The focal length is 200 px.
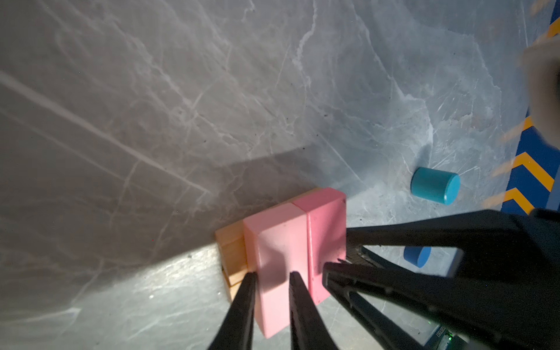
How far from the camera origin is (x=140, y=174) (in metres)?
0.085

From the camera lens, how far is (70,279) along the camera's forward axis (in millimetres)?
80

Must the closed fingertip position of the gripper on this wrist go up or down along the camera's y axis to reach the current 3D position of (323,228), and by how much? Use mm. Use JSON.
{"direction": "up", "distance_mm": 22}

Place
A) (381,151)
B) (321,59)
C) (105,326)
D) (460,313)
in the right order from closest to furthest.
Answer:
(460,313) < (105,326) < (321,59) < (381,151)

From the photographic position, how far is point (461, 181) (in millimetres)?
280

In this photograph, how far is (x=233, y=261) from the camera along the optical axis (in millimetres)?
100

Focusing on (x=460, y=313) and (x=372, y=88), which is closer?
(x=460, y=313)

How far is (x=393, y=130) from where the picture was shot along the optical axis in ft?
0.561

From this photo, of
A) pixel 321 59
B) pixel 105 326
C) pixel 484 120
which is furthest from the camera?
pixel 484 120

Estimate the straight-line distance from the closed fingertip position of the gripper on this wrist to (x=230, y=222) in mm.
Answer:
37

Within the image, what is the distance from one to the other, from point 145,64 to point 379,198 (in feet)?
0.634

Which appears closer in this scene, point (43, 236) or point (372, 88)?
point (43, 236)

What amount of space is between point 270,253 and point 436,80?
0.727ft

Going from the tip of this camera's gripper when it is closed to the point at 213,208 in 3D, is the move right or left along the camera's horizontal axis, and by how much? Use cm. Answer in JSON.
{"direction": "left", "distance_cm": 3.1}

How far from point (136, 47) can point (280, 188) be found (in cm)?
9.2

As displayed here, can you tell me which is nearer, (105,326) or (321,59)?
(105,326)

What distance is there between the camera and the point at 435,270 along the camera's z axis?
30.4cm

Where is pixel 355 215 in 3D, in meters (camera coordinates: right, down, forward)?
(0.072, 0.035, 0.169)

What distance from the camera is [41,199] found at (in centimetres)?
7.1

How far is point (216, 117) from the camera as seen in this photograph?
0.096 m

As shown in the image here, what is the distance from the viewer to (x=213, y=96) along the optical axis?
0.093m

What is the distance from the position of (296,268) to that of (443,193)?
170 millimetres

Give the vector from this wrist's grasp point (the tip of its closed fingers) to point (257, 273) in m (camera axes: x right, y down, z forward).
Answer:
(-0.006, -0.006, -0.002)

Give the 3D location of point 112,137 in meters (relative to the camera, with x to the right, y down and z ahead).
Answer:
(-0.064, -0.013, 0.078)

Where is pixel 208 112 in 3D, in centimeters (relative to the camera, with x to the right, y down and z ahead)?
(-3.1, -2.6, 9.3)

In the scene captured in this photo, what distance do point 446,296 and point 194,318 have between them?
0.121m

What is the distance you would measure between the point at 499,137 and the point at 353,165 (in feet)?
1.172
